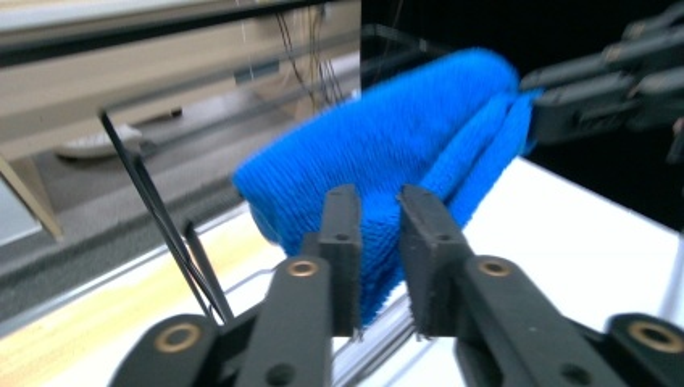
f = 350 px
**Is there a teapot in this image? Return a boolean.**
false

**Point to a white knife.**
no white knife visible

